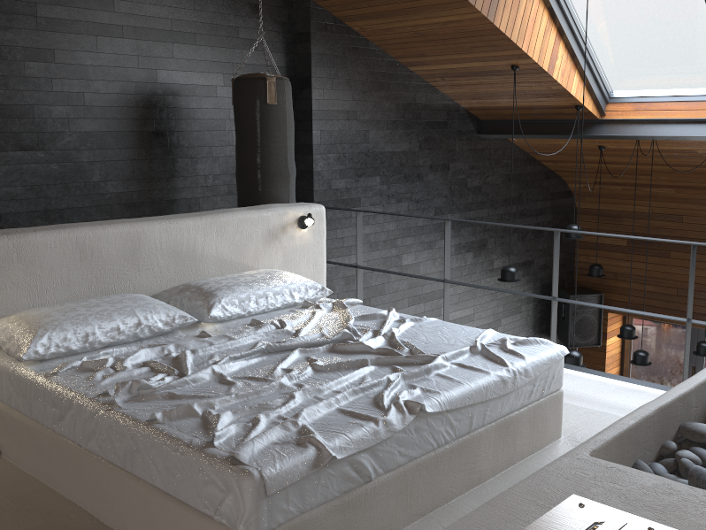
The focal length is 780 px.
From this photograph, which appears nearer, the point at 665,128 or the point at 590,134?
the point at 665,128

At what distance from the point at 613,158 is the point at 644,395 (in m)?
4.44

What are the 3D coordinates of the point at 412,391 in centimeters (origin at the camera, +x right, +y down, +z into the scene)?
(22, 46, 285)

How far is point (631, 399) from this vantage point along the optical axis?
4.57 metres

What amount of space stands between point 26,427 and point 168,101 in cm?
322

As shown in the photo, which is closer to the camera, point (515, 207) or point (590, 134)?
point (590, 134)

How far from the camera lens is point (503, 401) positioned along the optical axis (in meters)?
3.13

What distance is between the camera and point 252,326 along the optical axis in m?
3.85

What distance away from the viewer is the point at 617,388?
15.6ft

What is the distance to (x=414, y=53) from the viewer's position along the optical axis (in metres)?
7.04

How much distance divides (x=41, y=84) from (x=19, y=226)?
0.92 meters

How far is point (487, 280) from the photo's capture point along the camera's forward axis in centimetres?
880

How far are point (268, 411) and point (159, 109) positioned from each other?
3714mm

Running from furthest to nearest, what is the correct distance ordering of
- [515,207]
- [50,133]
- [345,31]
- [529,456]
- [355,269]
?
[515,207] → [355,269] → [345,31] → [50,133] → [529,456]

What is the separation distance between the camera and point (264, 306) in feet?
13.5

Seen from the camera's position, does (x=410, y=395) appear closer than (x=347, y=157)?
Yes

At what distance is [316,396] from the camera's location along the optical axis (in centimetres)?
284

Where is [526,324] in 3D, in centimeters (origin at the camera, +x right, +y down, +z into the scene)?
(213, 73, 953)

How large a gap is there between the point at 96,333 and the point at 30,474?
63cm

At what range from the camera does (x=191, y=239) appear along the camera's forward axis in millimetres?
4324

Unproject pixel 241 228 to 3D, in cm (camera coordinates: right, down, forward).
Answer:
(-64, -21, 456)

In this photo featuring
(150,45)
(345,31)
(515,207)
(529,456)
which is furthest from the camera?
(515,207)

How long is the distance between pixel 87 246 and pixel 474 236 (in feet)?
17.5
